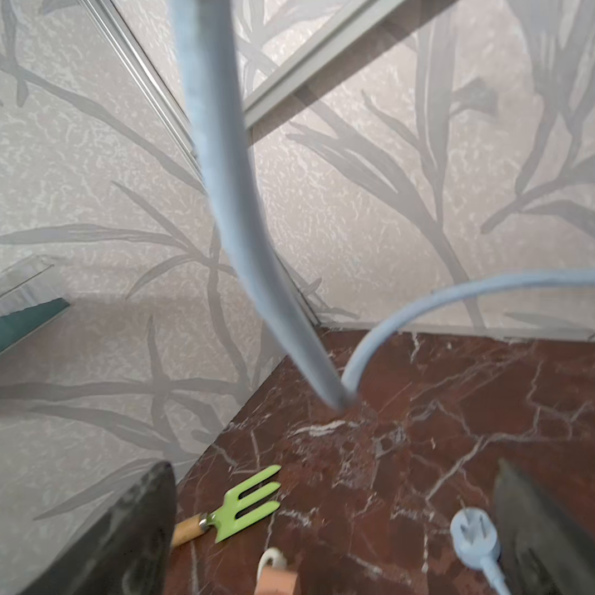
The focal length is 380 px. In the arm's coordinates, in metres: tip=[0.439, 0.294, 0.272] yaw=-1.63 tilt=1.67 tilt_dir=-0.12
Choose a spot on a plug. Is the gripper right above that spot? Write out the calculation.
Plug: at (475, 534)
Where the gripper would land: below the picture
Offset right in the picture ≈ -0.013 m
Offset up in the picture ≈ 0.148 m
Picture right, in the arm's axes = (cos(yaw), sin(yaw)) = (cos(-1.63), sin(-1.63)) = (-0.059, -0.998)
Picture up, in the arm's axes = (-sin(yaw), cos(yaw)) = (0.998, -0.059)
Move = offset right * picture right + offset up * picture up = -0.013 * (-0.059, -0.998) + 0.148 * (0.998, -0.059) = (0.148, 0.004) m
New position = tip + move = (0.439, 0.294) + (0.148, 0.004) = (0.587, 0.298) m
Distance to move = sqrt(0.148^2 + 0.004^2) = 0.148 m
Lined up (within 0.02 m)? 0.148 >= 0.02, so no
